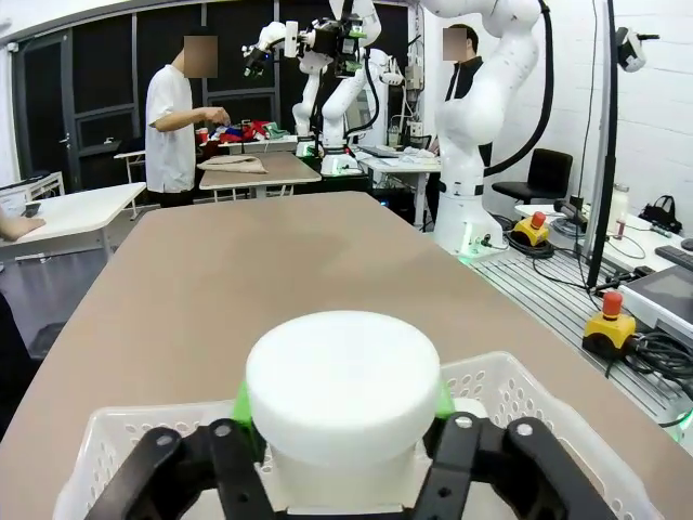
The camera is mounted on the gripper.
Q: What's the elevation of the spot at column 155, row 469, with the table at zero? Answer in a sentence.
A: It's 15.6 cm up.
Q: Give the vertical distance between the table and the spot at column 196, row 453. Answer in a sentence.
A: Its height is 15.0 cm.
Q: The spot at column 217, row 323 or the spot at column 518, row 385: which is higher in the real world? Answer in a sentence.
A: It's the spot at column 518, row 385.
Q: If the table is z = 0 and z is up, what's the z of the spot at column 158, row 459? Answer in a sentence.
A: Its height is 15.6 cm.
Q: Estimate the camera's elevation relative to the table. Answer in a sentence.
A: The camera is at 23.6 cm.
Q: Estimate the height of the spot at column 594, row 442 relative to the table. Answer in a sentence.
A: Its height is 7.6 cm.
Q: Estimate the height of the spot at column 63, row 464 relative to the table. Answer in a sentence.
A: Its height is 0.0 cm.
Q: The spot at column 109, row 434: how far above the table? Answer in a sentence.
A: Its height is 6.3 cm.
